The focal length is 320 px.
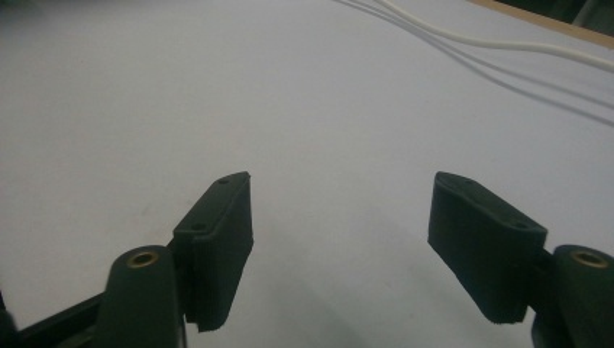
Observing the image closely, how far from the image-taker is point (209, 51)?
28.9 centimetres

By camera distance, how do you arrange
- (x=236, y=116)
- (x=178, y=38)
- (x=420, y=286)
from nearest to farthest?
(x=420, y=286), (x=236, y=116), (x=178, y=38)

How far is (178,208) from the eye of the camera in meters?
0.171

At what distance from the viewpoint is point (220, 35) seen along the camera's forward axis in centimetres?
31.1

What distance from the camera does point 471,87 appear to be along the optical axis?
10.43 inches

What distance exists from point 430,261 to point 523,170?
0.101 m

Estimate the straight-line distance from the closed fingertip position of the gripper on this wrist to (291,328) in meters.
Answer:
0.064

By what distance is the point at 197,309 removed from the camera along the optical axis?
0.069m

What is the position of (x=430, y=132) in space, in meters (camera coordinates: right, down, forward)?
(0.089, -0.029, 0.224)

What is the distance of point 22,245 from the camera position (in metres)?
0.152

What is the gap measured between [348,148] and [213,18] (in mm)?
236

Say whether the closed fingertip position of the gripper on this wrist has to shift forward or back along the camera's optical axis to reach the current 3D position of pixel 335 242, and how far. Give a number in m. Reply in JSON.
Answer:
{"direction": "forward", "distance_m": 0.049}

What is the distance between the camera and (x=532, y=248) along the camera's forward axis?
2.64 inches

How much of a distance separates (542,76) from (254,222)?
0.288 m

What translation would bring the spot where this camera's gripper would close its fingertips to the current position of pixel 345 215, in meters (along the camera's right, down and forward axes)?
(0.013, 0.016, 0.061)

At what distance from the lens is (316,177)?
19.1 cm

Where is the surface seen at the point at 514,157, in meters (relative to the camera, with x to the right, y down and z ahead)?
(0.140, -0.011, 0.210)

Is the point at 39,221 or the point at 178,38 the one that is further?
the point at 178,38

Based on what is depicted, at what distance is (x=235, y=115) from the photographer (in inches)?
8.95

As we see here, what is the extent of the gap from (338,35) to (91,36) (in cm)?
23.9

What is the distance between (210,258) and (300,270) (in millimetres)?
91

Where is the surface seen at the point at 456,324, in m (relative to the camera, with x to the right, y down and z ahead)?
(0.066, 0.066, 0.137)

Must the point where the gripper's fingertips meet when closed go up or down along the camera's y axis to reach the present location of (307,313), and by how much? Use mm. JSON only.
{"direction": "down", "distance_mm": 55}

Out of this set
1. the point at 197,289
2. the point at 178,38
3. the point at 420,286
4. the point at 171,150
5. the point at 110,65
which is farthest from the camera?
the point at 178,38

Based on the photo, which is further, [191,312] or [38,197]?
[38,197]

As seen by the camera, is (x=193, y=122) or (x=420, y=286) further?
(x=193, y=122)

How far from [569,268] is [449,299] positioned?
9.4 cm
